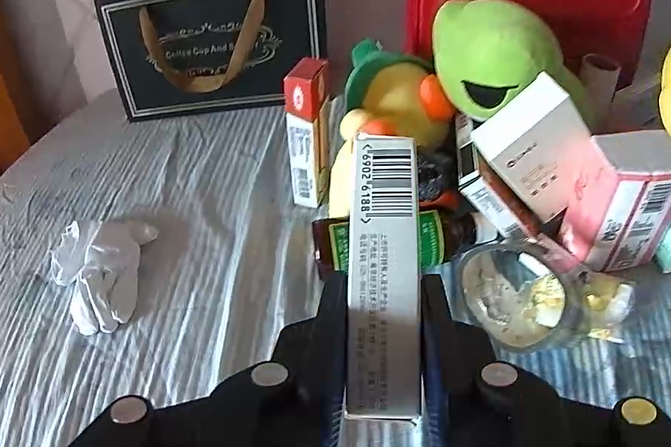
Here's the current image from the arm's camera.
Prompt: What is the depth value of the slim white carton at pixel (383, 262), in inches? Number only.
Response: 4.2

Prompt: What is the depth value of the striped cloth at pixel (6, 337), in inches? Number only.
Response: 11.5

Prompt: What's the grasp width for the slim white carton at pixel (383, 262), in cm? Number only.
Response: 1.7

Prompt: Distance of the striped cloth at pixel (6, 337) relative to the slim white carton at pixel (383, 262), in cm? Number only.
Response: 40.3

